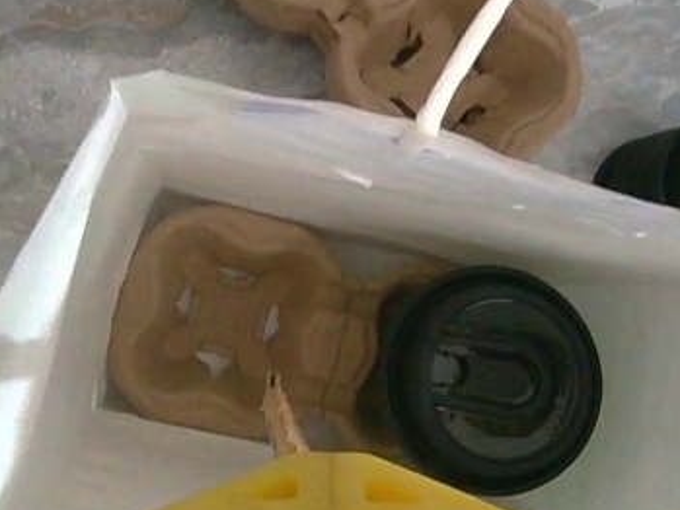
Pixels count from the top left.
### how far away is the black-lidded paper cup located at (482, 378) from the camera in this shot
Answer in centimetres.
It's 29.3 centimetres away.

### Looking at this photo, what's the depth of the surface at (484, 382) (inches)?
Roughly 11.5 inches.

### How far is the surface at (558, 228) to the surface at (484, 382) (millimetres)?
Looks like 85 millimetres.

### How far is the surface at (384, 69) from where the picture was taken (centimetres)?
That's 39.3 centimetres.

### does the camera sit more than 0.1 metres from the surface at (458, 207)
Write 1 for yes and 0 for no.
1

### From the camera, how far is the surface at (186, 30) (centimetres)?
Approximately 41.2 centimetres.

